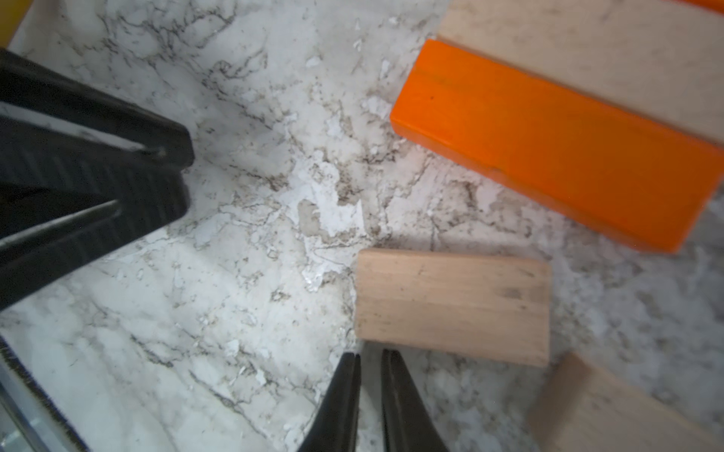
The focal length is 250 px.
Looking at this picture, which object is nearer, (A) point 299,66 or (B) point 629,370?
(B) point 629,370

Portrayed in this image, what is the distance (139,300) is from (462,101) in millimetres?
166

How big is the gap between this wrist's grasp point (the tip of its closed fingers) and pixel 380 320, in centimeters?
2.6

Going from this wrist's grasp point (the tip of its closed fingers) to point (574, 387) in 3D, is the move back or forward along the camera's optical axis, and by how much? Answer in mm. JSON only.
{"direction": "back", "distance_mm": 20}

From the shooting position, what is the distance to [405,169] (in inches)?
3.88

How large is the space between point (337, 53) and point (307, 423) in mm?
144

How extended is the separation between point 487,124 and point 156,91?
0.505 ft

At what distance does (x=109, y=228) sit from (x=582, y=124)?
0.13 metres

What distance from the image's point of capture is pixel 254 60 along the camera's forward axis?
11.5cm

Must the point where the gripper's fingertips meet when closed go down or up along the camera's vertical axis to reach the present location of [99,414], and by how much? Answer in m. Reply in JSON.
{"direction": "down", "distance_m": 0.039}

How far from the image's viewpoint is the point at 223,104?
0.12 meters

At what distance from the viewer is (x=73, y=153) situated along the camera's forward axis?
5.8 cm

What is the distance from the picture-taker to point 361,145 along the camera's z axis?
10.3 cm

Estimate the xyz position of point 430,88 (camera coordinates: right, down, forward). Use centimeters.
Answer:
(2.3, -4.2, 8.5)

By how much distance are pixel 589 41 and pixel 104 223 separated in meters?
0.14

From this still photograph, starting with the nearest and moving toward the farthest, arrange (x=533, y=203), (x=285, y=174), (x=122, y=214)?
(x=122, y=214) < (x=533, y=203) < (x=285, y=174)

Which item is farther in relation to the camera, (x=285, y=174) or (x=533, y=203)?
(x=285, y=174)

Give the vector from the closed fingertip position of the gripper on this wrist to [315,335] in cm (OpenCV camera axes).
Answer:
(-2.0, -0.9, 0.9)

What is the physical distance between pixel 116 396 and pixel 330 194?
145 mm

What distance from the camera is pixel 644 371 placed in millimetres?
80

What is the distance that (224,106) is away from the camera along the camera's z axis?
118 millimetres

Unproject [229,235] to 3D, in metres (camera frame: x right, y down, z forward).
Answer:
(-0.060, 0.004, 0.115)

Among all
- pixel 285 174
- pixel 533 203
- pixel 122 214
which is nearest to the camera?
pixel 122 214

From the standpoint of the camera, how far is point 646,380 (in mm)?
80

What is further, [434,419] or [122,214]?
[434,419]

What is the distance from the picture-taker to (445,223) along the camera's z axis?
0.310ft

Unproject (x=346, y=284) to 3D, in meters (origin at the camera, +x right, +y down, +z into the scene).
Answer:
(-0.006, 0.022, 0.102)
